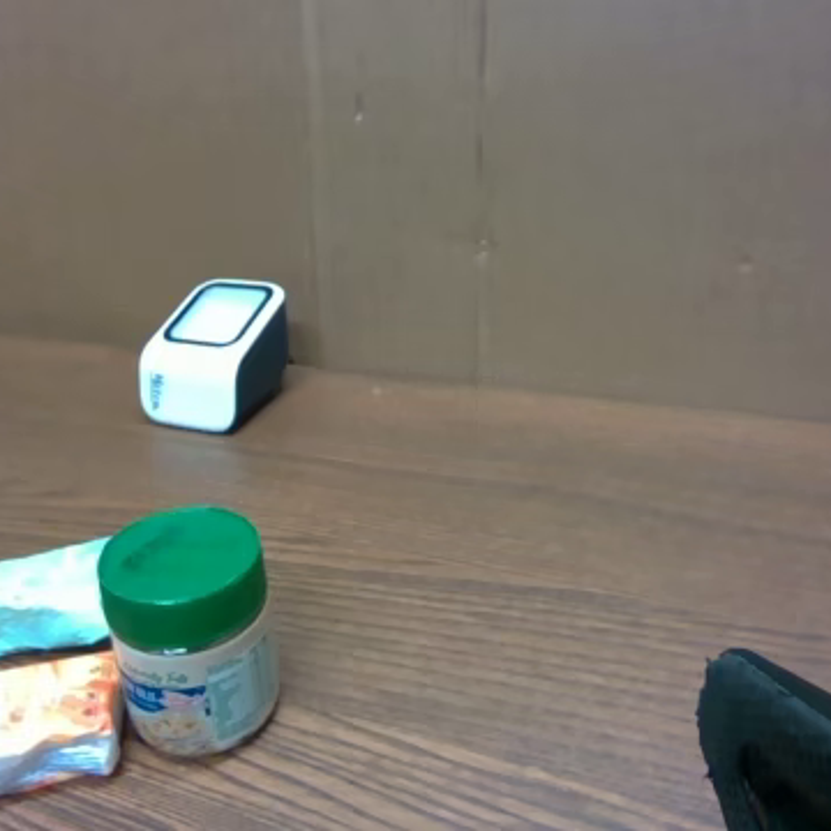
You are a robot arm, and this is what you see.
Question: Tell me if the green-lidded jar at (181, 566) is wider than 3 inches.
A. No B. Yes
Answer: A

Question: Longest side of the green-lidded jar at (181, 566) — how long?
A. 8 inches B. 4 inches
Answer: B

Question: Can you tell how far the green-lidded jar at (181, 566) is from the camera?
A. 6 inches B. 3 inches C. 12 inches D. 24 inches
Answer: C

